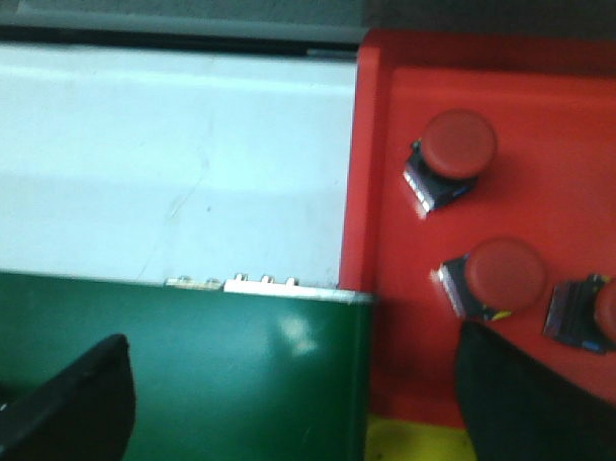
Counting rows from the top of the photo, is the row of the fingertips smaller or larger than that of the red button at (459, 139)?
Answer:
Larger
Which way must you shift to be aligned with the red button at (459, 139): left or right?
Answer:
Right
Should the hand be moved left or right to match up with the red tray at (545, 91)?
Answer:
Right
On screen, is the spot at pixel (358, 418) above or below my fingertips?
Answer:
Below
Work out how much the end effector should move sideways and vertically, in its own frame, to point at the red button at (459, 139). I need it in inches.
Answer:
3.3 in to the right; 1.0 in up
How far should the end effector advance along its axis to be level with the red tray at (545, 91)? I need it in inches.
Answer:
About 9.8 in
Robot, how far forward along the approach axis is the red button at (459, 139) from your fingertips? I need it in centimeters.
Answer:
About 15.9 cm
